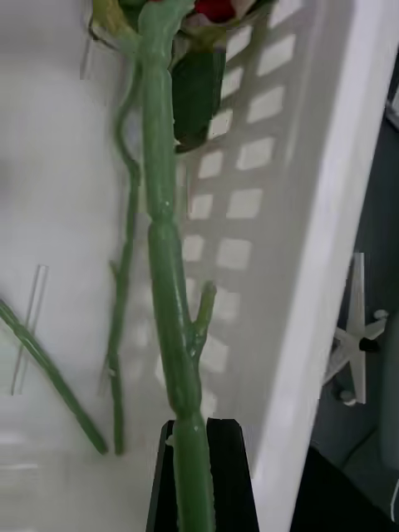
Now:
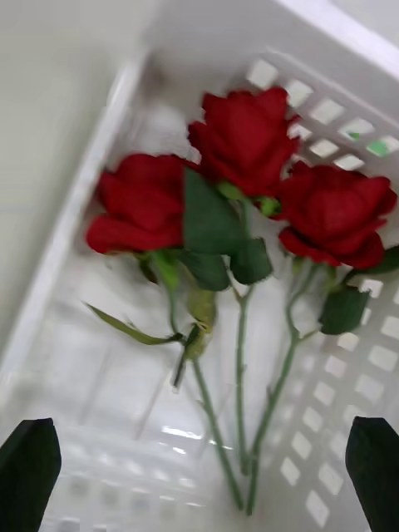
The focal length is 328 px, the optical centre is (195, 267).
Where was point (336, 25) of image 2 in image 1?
out of view
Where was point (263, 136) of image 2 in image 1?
out of view
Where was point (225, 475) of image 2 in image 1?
[71, 410]
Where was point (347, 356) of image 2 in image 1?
[211, 184]
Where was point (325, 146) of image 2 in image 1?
out of view
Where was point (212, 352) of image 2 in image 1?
out of view
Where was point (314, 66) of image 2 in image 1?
out of view
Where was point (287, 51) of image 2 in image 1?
out of view
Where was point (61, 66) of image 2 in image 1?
out of view
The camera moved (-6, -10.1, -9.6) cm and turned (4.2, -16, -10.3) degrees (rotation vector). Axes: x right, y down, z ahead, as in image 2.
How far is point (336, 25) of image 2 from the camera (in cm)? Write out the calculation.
Match in image 1: out of view, so can't triangulate
Depth by eye ≈ 15.8 cm
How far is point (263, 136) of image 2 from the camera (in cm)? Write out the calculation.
Match in image 1: out of view, so can't triangulate
Depth by eye ≈ 19.7 cm
